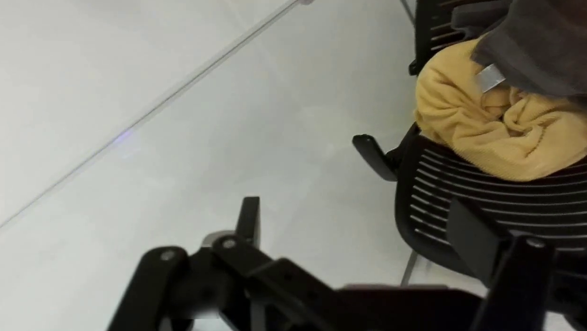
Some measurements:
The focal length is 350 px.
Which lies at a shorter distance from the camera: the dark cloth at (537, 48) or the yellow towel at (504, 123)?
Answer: The dark cloth
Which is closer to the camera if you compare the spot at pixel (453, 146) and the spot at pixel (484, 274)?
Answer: The spot at pixel (484, 274)
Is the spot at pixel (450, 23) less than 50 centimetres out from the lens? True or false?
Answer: False
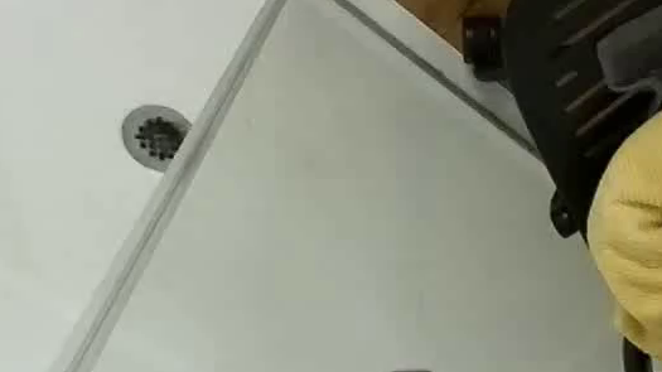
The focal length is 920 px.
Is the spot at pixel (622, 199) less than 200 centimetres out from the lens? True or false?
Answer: True
